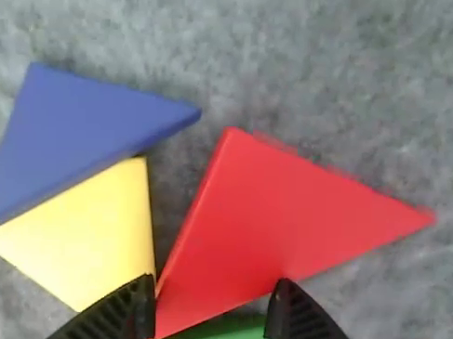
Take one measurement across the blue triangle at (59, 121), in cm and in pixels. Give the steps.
True size ≈ 3.2 cm
Edge pixels: (31, 65), (88, 177)
Size in pixels = √((88 - 31)² + (177 - 65)²) = 126 px
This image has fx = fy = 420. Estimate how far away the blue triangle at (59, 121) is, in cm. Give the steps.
Depth = focal length · true size / size in pixels = 420 · 3.2 / 126 = 10.7 cm
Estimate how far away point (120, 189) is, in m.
0.121
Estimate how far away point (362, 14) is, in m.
0.117
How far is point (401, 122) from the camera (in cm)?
12.6
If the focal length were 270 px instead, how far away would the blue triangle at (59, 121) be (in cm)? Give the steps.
Depth = focal length · true size / size in pixels = 270 · 3.2 / 126 = 6.9 cm
